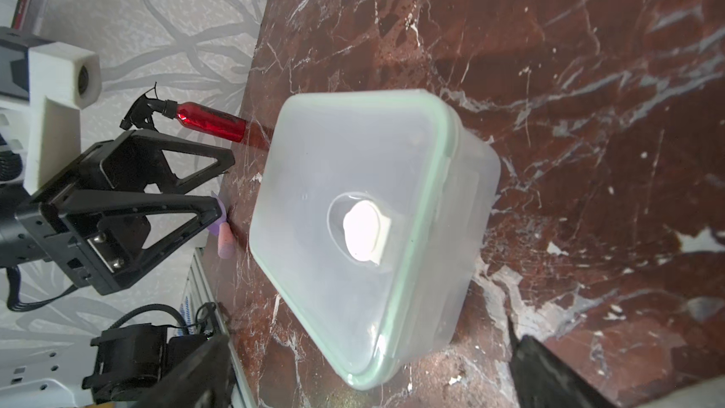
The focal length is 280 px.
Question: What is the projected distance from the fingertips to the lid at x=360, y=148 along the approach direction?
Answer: 92 millimeters

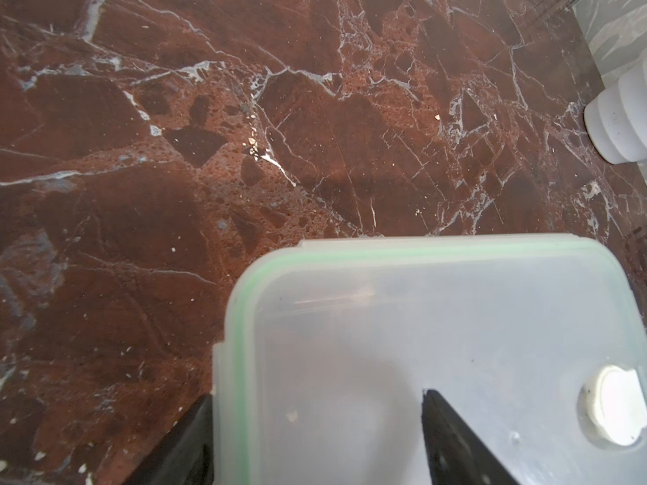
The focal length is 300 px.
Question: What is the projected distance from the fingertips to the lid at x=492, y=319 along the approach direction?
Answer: 29 millimeters

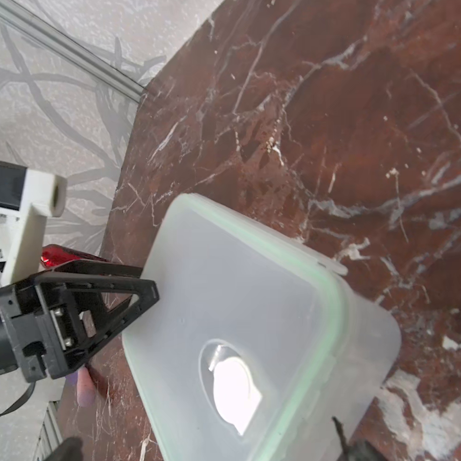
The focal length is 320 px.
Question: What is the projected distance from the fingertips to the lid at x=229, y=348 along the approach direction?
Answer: 70 millimeters

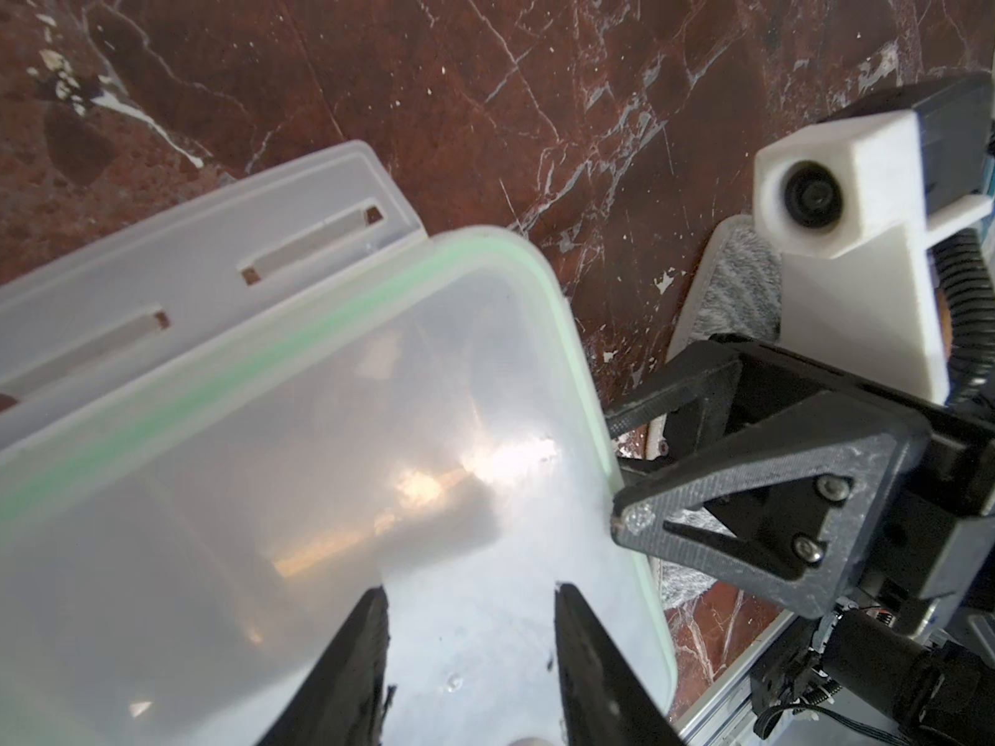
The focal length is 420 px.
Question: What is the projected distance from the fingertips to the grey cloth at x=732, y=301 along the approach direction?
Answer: 166 millimeters

